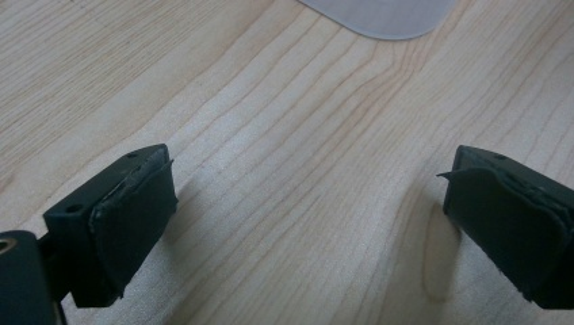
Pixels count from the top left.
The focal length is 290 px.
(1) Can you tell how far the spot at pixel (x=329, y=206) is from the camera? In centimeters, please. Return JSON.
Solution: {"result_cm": 9.7}
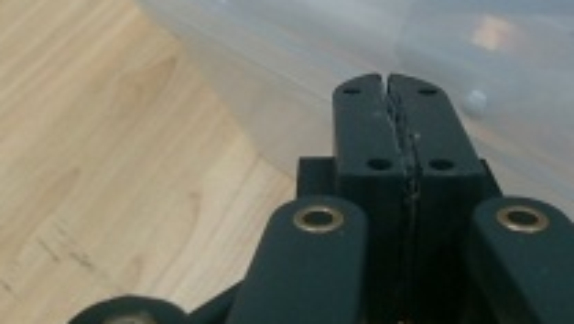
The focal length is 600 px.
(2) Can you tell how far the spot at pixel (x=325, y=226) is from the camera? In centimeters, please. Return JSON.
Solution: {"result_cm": 7.8}
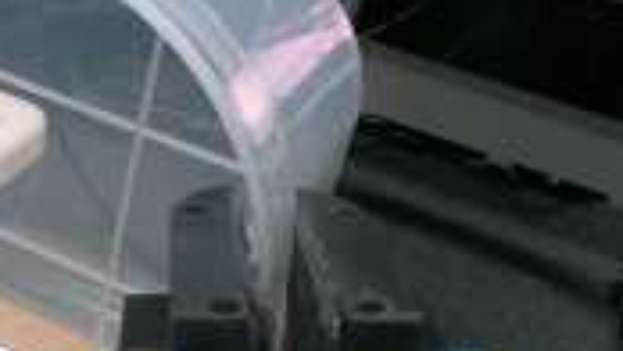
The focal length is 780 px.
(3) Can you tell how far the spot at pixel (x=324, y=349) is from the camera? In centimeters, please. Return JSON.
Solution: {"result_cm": 8.1}
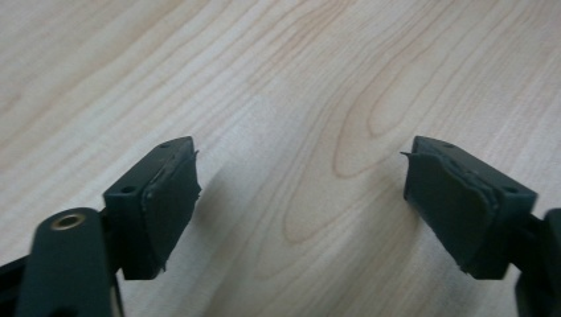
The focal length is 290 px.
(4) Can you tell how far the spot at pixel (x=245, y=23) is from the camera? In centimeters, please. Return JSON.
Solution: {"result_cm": 13.4}
